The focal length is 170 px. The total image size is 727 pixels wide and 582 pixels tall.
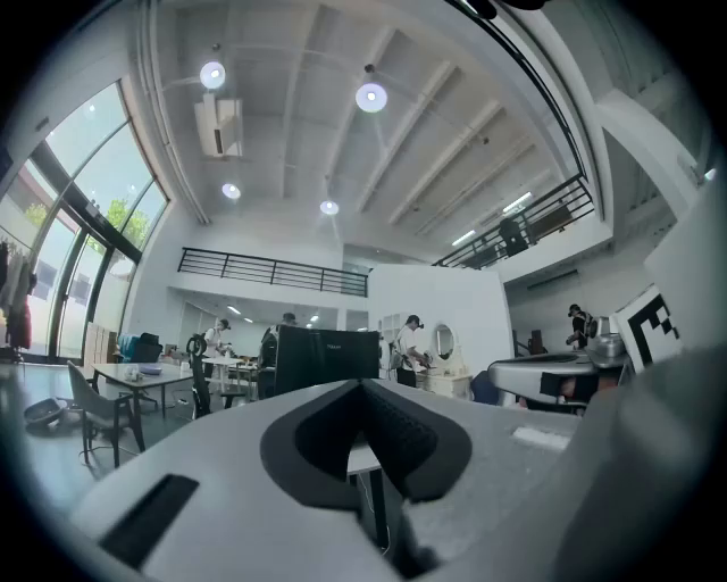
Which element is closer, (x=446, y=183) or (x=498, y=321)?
(x=498, y=321)

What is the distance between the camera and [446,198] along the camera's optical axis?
5.480m

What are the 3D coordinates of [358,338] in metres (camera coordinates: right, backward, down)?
(-0.018, -0.715, 0.192)

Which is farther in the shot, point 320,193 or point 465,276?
point 320,193

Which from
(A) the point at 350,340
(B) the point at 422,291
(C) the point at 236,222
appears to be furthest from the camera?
(C) the point at 236,222

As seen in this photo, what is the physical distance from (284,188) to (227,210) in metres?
2.142

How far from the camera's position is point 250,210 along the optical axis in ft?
16.314

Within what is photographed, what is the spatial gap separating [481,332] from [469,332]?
0.180 metres

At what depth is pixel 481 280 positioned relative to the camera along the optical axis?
2.146 meters

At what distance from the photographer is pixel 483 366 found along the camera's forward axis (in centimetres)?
188.7

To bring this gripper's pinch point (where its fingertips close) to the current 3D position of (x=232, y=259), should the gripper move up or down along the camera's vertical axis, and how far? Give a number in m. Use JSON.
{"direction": "up", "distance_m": 1.063}

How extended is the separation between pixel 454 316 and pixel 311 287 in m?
4.083

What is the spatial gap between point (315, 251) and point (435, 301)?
4.200 m

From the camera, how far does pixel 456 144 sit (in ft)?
11.725

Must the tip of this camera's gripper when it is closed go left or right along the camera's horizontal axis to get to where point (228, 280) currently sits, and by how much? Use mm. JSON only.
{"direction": "left", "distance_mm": 3832}

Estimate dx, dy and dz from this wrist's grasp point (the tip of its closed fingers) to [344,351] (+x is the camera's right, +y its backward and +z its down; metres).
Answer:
(-0.081, -0.571, 0.188)

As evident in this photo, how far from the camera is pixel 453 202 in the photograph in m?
5.401

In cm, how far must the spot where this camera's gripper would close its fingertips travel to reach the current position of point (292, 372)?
60.0

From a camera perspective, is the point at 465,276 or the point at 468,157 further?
the point at 468,157

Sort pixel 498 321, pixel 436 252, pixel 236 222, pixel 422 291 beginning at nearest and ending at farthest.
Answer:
pixel 498 321 → pixel 422 291 → pixel 236 222 → pixel 436 252

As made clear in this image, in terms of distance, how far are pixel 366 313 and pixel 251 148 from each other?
6089 mm

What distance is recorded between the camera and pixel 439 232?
6.969 meters

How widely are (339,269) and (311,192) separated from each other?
9.591 ft

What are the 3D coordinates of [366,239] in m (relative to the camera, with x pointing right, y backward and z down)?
(0.141, -6.380, -2.057)

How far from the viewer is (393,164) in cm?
457.3

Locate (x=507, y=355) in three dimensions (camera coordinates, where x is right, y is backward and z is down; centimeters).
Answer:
(173.5, -164.0, 74.7)

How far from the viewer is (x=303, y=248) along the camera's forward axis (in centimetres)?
542.5
